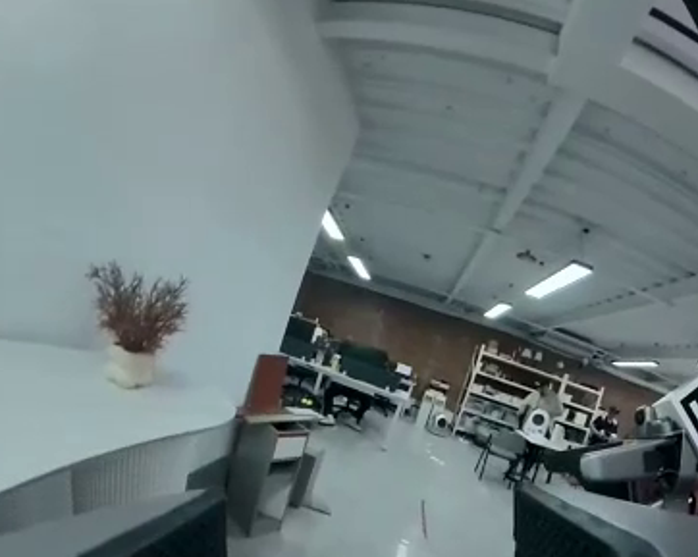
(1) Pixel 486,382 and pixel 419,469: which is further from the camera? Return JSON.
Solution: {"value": "pixel 486,382"}
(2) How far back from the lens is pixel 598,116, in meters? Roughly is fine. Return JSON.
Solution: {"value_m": 1.3}
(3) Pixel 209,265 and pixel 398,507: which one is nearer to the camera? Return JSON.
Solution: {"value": "pixel 209,265"}
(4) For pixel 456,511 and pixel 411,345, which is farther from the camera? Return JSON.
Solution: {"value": "pixel 411,345"}
